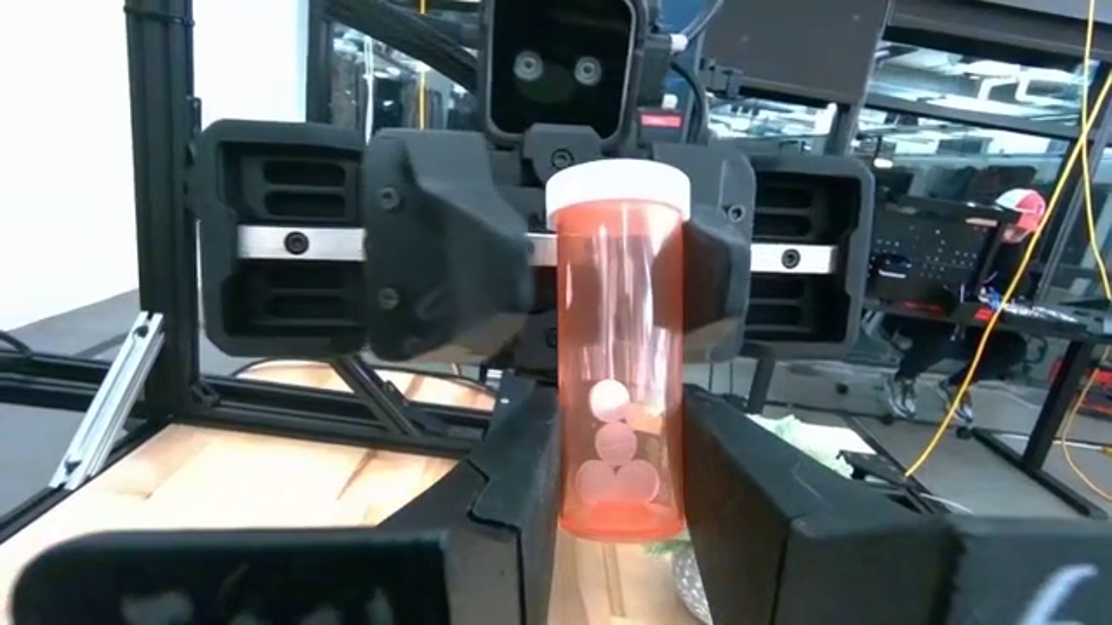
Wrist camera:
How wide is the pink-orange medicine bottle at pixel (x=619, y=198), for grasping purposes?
About 0.9 in.
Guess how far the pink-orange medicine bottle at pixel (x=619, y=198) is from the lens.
About 4.0 in.
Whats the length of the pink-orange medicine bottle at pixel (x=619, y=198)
About 2.6 in.
